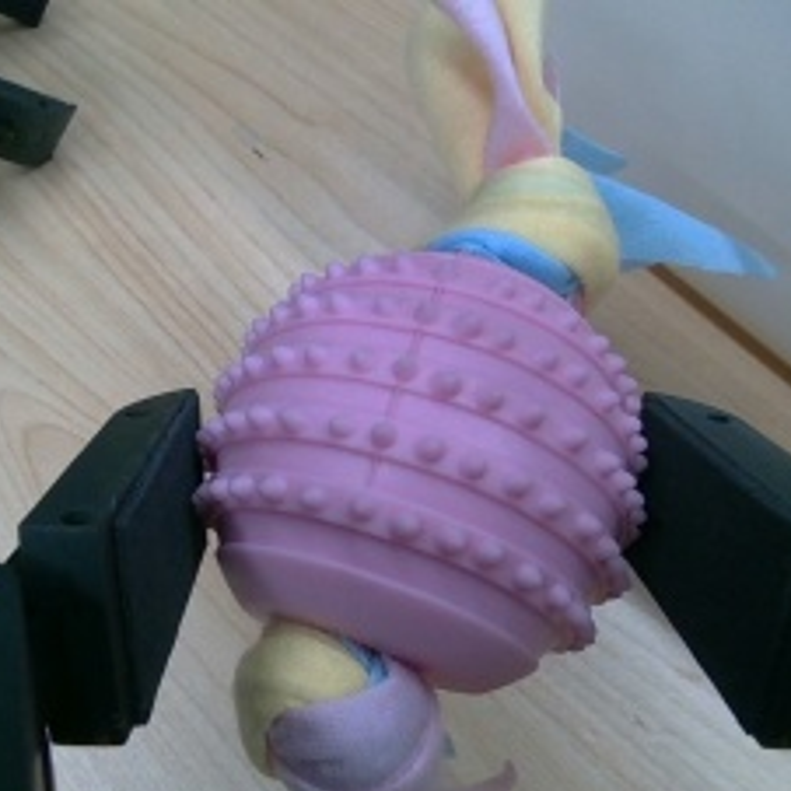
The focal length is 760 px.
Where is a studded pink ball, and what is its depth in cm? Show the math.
Position in the image: (425, 446)
Edges: (360, 637), (507, 270)
Apparent span = √((507 − 360)² + (637 − 270)²) = 395 px
True span ≈ 4.2 cm
Depth = focal length × true span / apparent span = 760 × 4.2 / 395 = 8.1 cm
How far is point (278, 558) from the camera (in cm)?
7.9
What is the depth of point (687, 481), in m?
0.09
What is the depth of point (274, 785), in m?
0.17
